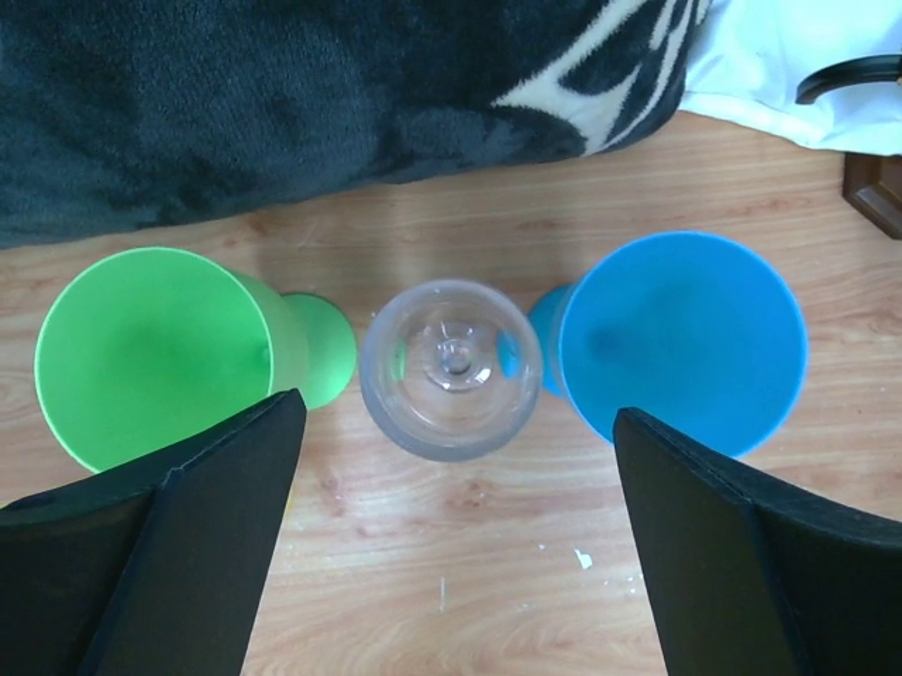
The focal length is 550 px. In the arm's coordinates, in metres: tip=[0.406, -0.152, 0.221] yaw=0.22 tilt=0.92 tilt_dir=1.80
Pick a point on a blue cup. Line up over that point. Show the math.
Blue cup: pixel (681, 330)
Going straight down, the gripper lands at: (463, 385)
Offset right in the picture ~ 0.098 m
Offset up in the picture ~ 0.031 m
Picture right, in the arm's axes = (cos(yaw), sin(yaw)) = (cos(0.22), sin(0.22)) = (0.976, 0.218)
Picture up, in the arm's axes = (-sin(yaw), cos(yaw)) = (-0.218, 0.976)
Move = offset right * picture right + offset up * picture up = 0.098 * (0.976, 0.218) + 0.031 * (-0.218, 0.976) = (0.089, 0.052) m
New position = tip + move = (0.406, -0.152) + (0.089, 0.052) = (0.495, -0.100) m
Distance to move = sqrt(0.089**2 + 0.052**2) = 0.103 m
Already lined up (within 0.02 m)? 0.103 >= 0.02, so no
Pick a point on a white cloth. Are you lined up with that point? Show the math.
White cloth: pixel (756, 48)
Going straight down, the gripper lands at: (463, 385)
Offset right in the picture ~ 0.167 m
Offset up in the picture ~ 0.202 m
Picture right, in the arm's axes = (cos(yaw), sin(yaw)) = (cos(0.22), sin(0.22)) = (0.976, 0.218)
Picture up, in the arm's axes = (-sin(yaw), cos(yaw)) = (-0.218, 0.976)
Move = offset right * picture right + offset up * picture up = 0.167 * (0.976, 0.218) + 0.202 * (-0.218, 0.976) = (0.119, 0.234) m
New position = tip + move = (0.406, -0.152) + (0.119, 0.234) = (0.525, 0.082) m
Distance to move = sqrt(0.119**2 + 0.234**2) = 0.263 m
Lined up (within 0.02 m)? 0.263 >= 0.02, so no
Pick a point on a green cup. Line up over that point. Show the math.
Green cup: pixel (161, 341)
Going straight down, the gripper lands at: (463, 385)
Offset right in the picture ~ -0.137 m
Offset up in the picture ~ 0.020 m
Picture right, in the arm's axes = (cos(yaw), sin(yaw)) = (cos(0.22), sin(0.22)) = (0.976, 0.218)
Picture up, in the arm's axes = (-sin(yaw), cos(yaw)) = (-0.218, 0.976)
Move = offset right * picture right + offset up * picture up = -0.137 * (0.976, 0.218) + 0.020 * (-0.218, 0.976) = (-0.138, -0.010) m
New position = tip + move = (0.406, -0.152) + (-0.138, -0.010) = (0.268, -0.162) m
Distance to move = sqrt((-0.138)**2 + (-0.010)**2) = 0.138 m
Already lined up (within 0.02 m)? 0.138 >= 0.02, so no
